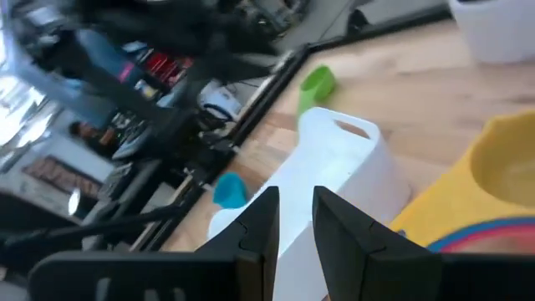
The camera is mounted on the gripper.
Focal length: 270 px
left or right to line up w/ the blue cup located at x=231, y=191?
left

How much should the hand move in the plane perpendicular to the gripper's axis to point right at the green cup located at x=318, y=84 in millimeters? A rough figure will do. Write numbers in words.
right seventy-three millimetres / up three millimetres

